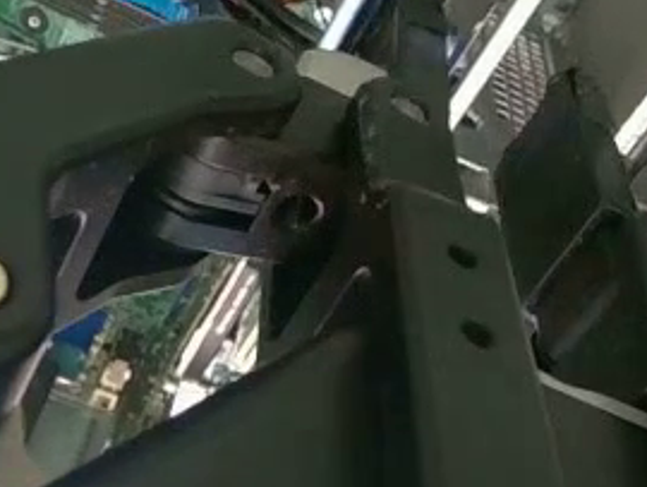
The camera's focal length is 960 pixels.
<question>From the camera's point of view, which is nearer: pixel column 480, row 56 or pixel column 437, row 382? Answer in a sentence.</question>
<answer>Looking at pixel column 480, row 56 and pixel column 437, row 382, what sits nearer the lens is pixel column 437, row 382.</answer>
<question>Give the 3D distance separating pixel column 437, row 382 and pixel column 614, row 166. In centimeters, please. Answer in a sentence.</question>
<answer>Pixel column 437, row 382 and pixel column 614, row 166 are 7.0 cm apart.</answer>
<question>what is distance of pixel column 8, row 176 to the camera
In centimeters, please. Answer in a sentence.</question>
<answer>Pixel column 8, row 176 appears at a camera distance of 7.9 cm.</answer>
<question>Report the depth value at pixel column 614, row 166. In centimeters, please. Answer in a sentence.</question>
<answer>From the viewpoint of this photo, pixel column 614, row 166 is 13.2 cm away.</answer>
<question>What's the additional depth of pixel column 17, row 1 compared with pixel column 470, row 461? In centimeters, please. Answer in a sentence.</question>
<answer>In this image, pixel column 17, row 1 is behind pixel column 470, row 461 by roughly 33.8 cm.</answer>
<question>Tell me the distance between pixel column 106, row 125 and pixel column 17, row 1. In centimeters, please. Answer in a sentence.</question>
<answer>The distance from pixel column 106, row 125 to pixel column 17, row 1 is 34.6 cm.</answer>
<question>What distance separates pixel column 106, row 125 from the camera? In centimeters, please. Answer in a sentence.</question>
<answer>The distance from the camera to pixel column 106, row 125 comes out to 9.0 cm.</answer>
